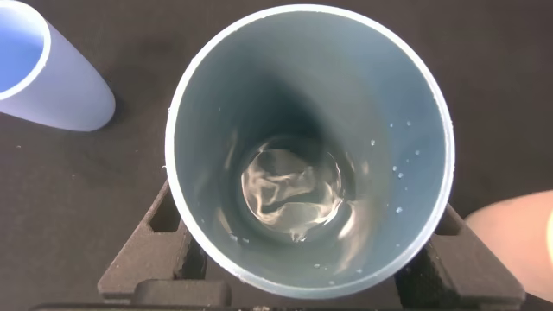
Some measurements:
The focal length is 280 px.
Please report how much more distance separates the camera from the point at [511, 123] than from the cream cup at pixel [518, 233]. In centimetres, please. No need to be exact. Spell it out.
Ten centimetres.
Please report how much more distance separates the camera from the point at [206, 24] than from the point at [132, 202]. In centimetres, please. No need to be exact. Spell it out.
Four centimetres.
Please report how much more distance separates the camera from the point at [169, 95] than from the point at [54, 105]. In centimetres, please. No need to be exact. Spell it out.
Seven centimetres.
